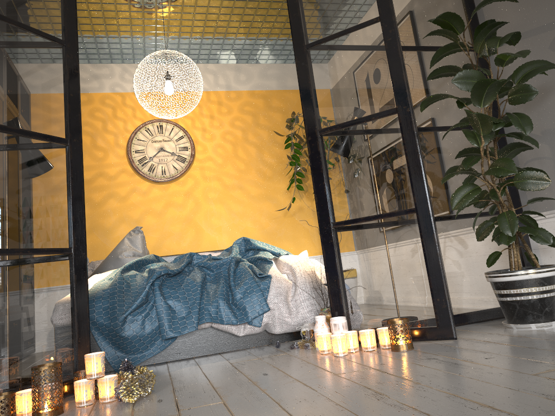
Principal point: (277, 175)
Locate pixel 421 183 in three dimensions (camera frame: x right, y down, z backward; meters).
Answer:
(0.75, 0.04, -2.49)

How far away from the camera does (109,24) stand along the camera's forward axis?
4620mm

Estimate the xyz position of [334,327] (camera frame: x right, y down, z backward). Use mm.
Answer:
(296, 789, -2484)

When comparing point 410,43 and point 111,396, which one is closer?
point 111,396

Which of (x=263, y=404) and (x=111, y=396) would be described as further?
(x=111, y=396)

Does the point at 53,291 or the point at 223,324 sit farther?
the point at 223,324

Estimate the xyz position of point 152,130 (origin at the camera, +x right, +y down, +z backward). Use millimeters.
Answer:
(-1384, -496, -5288)

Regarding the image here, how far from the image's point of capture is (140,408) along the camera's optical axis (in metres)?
1.79

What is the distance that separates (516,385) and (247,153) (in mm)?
4327

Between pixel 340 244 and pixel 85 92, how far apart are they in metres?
3.77

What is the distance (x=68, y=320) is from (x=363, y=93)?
1.92 metres

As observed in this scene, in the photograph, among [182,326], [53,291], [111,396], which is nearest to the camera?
[111,396]

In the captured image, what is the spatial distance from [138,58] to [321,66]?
3.12 meters

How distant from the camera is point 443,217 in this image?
2.96 m

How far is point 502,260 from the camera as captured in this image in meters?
3.00

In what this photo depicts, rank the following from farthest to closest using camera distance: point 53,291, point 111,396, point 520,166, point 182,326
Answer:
point 520,166
point 182,326
point 53,291
point 111,396

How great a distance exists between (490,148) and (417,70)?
69 centimetres

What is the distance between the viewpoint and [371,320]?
2.55 metres

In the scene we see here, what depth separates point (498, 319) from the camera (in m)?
2.89

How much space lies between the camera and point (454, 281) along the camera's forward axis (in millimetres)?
2883

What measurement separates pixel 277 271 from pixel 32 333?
4.91 ft

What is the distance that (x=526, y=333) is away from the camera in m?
2.29

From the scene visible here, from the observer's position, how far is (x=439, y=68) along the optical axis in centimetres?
275
